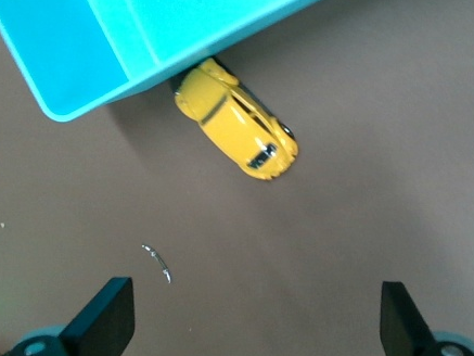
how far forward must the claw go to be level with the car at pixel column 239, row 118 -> About 6.1 in along the axis.
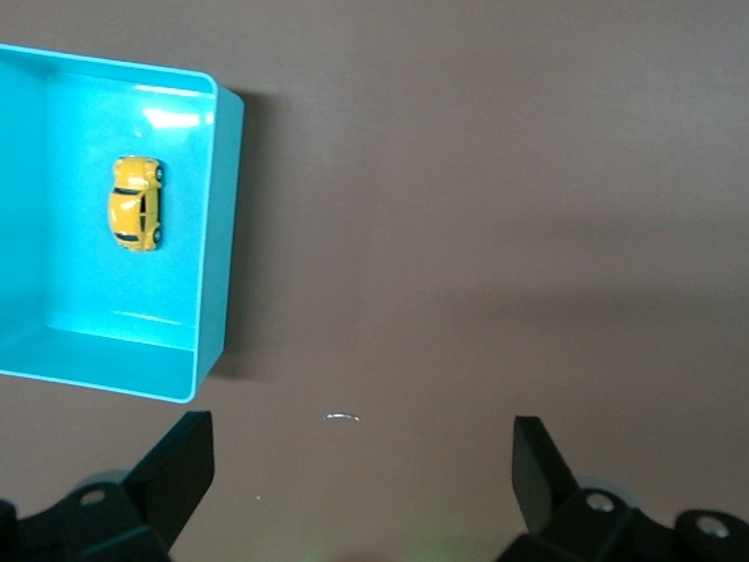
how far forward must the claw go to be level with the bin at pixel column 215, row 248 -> About 13.8 in along the axis.
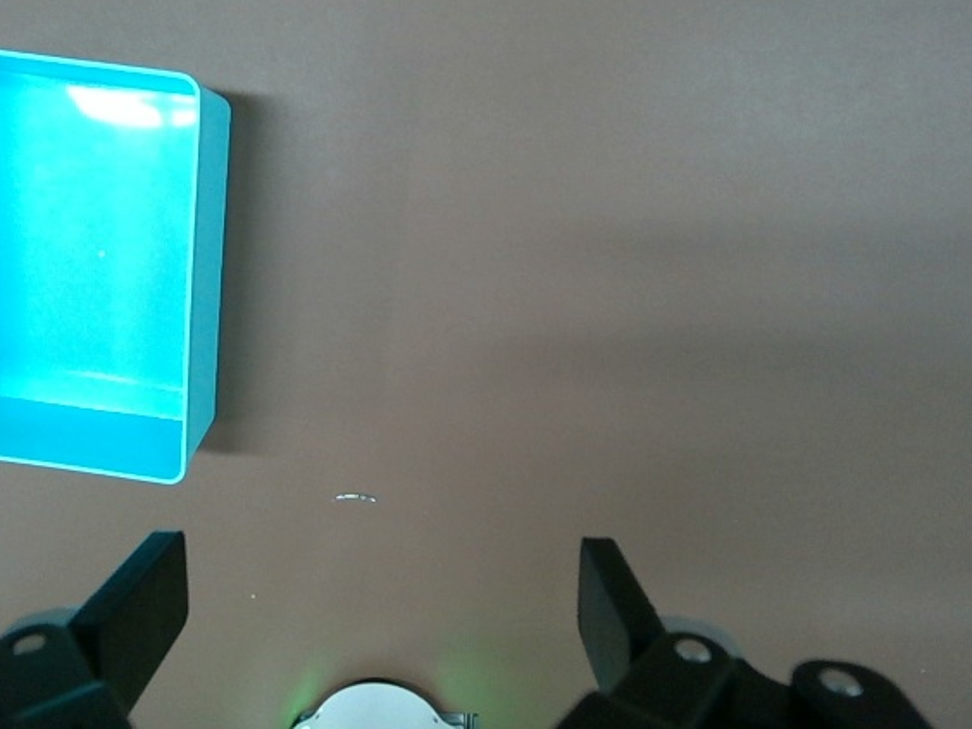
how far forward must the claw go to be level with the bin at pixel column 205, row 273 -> About 15.5 in along the axis.
